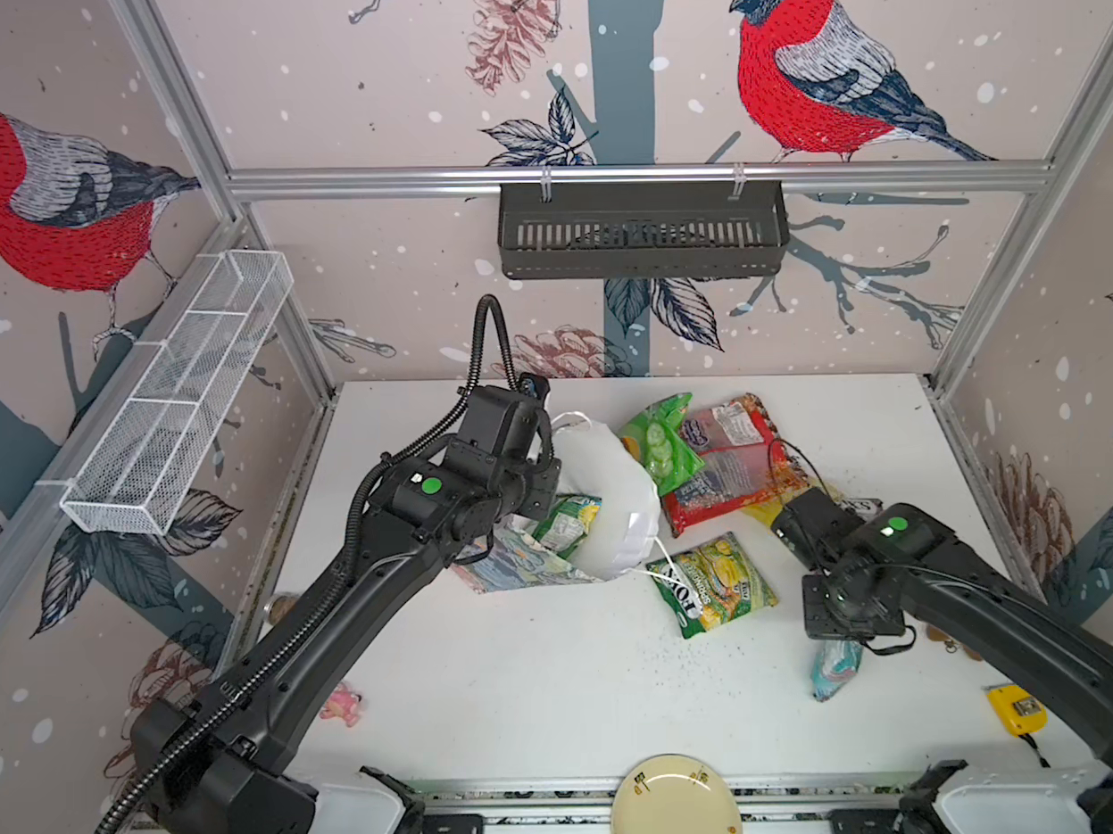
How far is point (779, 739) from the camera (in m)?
0.83
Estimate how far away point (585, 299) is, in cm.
114.7
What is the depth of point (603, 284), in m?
1.12
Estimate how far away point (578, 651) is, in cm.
90.6
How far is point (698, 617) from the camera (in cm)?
91.0
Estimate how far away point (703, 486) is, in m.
1.01
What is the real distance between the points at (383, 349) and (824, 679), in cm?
92.7
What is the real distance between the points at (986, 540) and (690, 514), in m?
0.47
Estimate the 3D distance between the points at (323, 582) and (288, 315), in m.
0.80
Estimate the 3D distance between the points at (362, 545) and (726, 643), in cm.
59.2
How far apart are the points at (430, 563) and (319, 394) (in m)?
0.88
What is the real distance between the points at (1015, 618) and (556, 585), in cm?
50.1
